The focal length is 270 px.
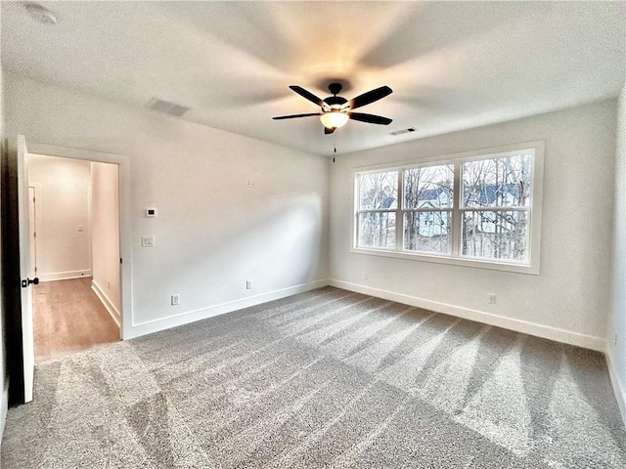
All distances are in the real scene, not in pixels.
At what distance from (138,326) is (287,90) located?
3087 mm

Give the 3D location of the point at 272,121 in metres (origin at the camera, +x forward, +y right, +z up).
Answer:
(3.52, -0.52, 1.45)

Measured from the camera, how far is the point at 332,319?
3.78 m

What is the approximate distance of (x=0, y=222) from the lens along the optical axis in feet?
6.72

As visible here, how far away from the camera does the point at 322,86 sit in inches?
102

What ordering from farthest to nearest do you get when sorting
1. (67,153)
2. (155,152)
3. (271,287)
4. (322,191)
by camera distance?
(322,191)
(271,287)
(155,152)
(67,153)

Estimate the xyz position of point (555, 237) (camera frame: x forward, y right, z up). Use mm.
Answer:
(3156, 2783, -39)

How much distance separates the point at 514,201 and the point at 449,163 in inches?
39.1

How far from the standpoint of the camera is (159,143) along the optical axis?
329cm

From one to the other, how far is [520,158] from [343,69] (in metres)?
2.66

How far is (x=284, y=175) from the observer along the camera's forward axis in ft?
15.5

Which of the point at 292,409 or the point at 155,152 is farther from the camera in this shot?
the point at 155,152

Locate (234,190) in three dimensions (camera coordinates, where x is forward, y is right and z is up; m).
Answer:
(4.04, -1.16, 0.65)

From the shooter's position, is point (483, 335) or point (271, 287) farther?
point (271, 287)

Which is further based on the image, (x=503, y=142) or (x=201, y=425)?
(x=503, y=142)

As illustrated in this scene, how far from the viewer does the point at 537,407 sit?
80.0 inches

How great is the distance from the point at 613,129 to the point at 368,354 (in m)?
3.38

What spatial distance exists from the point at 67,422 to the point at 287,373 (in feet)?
5.05

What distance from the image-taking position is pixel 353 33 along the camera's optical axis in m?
1.84

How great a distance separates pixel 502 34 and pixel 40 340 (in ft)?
16.9

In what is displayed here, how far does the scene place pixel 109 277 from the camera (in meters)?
4.12

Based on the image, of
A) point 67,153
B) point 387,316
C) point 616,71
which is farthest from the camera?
point 387,316

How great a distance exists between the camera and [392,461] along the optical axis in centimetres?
157
